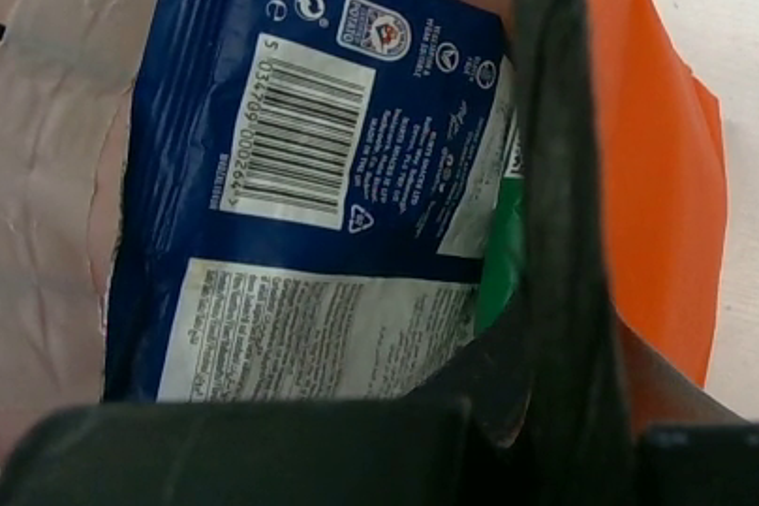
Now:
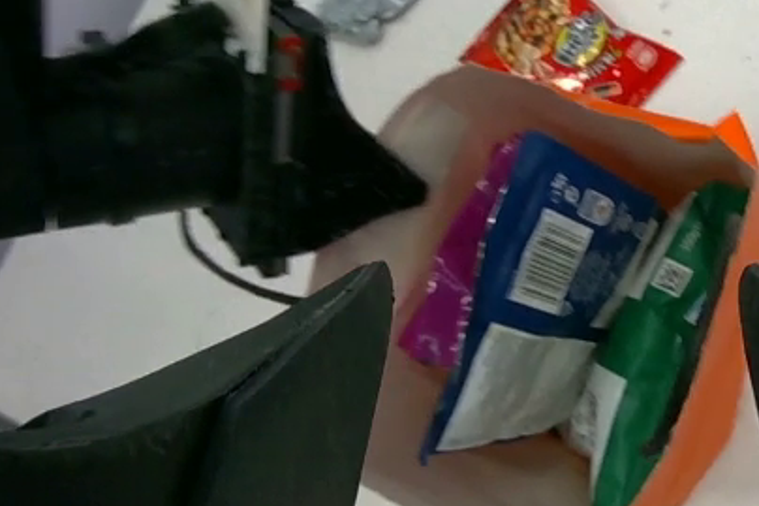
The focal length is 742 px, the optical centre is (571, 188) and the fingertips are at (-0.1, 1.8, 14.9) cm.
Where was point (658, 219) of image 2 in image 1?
[508, 53]
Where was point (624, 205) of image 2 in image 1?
[434, 26]
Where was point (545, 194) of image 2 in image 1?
[257, 8]
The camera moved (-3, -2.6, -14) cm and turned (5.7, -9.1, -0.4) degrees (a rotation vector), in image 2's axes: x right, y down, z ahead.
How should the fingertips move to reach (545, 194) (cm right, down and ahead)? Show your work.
Same point in image 1: (257, 8)
Lens distortion: small
With the camera's turn undone = (257, 8) rotated by (-5.7, 9.1, 0.4) degrees = (394, 90)
Disparity in x = 394 − 545 = -151 px
Pixels from centre = 394 − 571 = -177 px
Depth = (focal length × move right − pixels from centre × move ahead) / disparity = (742 × (-3) − (-177) × (-14)) / (-151) = (-2226 − 2478) / (-151) = -4704 / (-151) = 31.2 cm
Right of the camera = (x − centre x) × depth / focal length = (545 − 571) × 31.2 / 742 = -1.1 cm
Down from the camera = (y − centre y) × depth / focal length = (194 − 188) × 31.2 / 742 = 0.3 cm
From the fingertips = (right, down, depth) − fingertips = (-1.1, 0.3, 31.2) − (-0.1, 1.8, 14.9) = (-1.0, -1.5, 16.3) cm
Would the fingertips close on that exact spot? no
